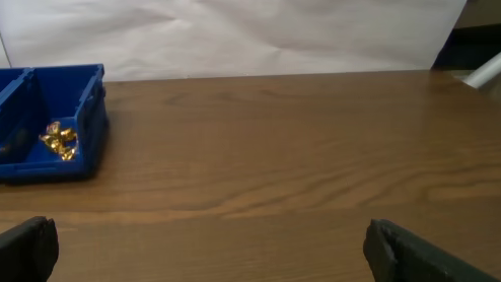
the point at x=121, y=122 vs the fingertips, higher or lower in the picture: higher
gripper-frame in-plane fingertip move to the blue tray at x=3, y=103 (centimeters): left: 23.3 and down: 8.1
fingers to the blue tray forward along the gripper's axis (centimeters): 24.4
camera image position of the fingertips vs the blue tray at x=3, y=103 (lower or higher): lower
